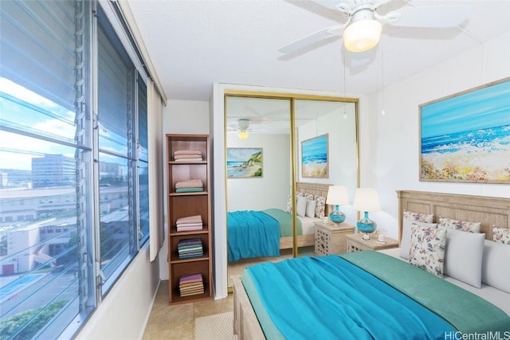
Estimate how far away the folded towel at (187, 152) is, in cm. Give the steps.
Edges: (173, 152), (201, 152)
Physical size ≈ 34.5 cm
Size in pixels = 201 − 173 = 28 px
Focal length ≈ 230 px
Depth = focal length × physical size / size in pixels = 230 × 34.5 / 28 = 283.4 cm
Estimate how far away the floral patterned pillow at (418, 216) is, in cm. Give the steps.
Edges: (403, 215), (433, 219)
Physical size ≈ 32.0 cm
Size in pixels = √((433 − 403)² + (219 − 215)²) = 30 px
Depth = focal length × physical size / size in pixels = 230 × 32.0 / 30 = 245.3 cm
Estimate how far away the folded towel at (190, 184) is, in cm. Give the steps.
Edges: (175, 184), (202, 183)
Physical size ≈ 34.2 cm
Size in pixels = √((202 − 175)² + (184 − 183)²) = 27 px
Depth = focal length × physical size / size in pixels = 230 × 34.2 / 27 = 291.3 cm
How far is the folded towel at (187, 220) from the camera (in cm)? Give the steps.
Edges: (176, 221), (202, 220)
Physical size ≈ 32.2 cm
Size in pixels = √((202 − 176)² + (221 − 220)²) = 26 px
Depth = focal length × physical size / size in pixels = 230 × 32.2 / 26 = 284.8 cm
